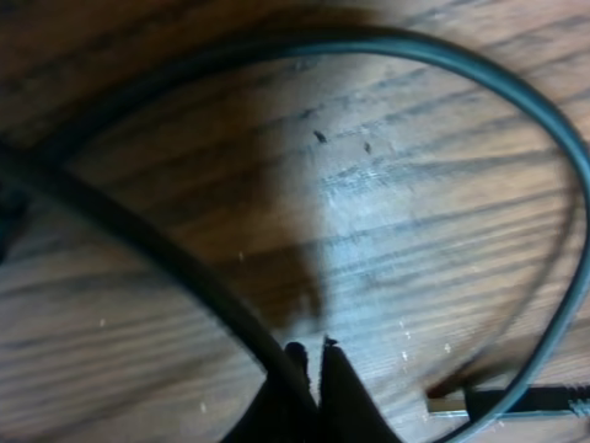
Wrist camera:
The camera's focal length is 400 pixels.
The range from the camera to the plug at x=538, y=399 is 12 cm.
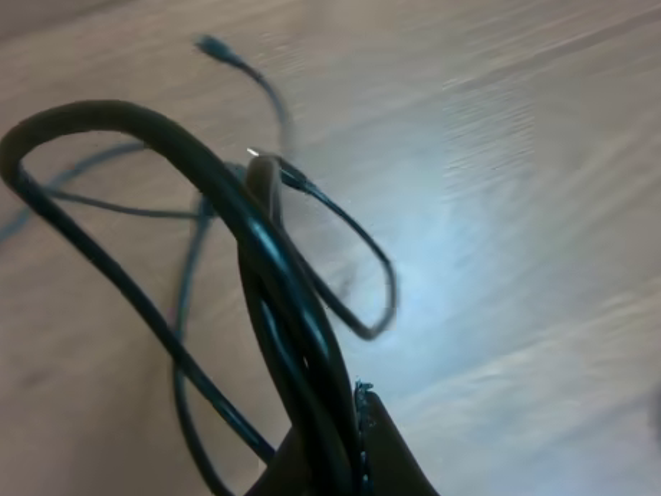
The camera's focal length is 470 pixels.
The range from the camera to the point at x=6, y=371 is 34 cm.
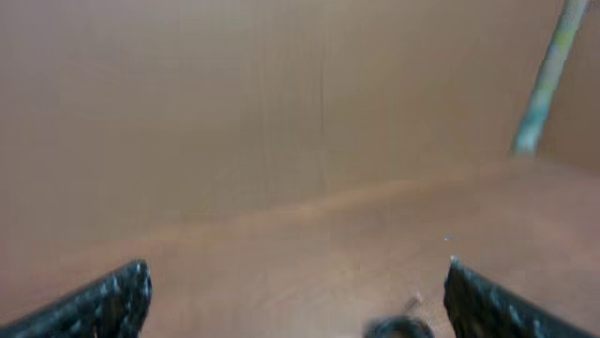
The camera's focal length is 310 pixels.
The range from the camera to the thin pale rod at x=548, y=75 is 89 cm.
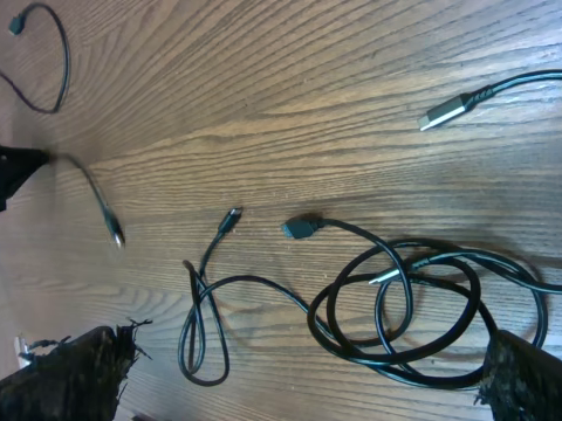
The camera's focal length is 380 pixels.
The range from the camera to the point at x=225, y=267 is 37 cm.
